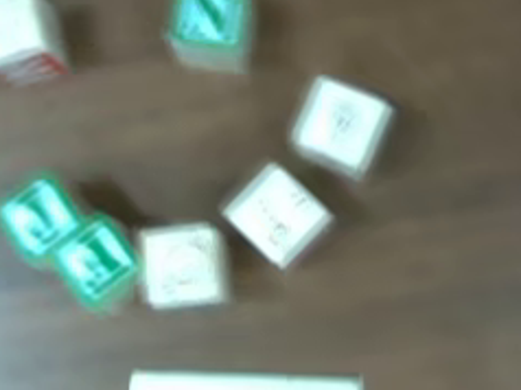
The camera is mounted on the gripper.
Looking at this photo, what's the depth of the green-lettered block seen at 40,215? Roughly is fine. 30 centimetres
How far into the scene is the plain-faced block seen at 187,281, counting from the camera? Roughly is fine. 29 centimetres
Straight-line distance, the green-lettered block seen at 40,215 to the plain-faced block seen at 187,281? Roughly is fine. 7 centimetres
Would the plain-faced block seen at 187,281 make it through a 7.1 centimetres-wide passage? Yep
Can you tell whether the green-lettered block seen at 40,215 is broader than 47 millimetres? Nope
